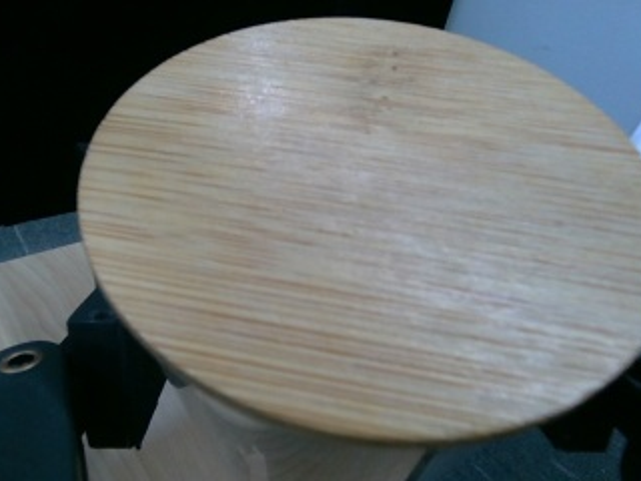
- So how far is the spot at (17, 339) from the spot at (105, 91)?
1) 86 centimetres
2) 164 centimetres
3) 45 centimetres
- 1
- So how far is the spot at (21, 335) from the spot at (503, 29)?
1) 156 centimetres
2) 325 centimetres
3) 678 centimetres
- 1
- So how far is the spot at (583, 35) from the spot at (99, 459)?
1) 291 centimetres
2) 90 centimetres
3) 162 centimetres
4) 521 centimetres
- 3
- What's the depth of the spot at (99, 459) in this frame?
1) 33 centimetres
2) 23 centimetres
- 1
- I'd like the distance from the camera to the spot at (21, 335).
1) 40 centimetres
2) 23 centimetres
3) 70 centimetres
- 1
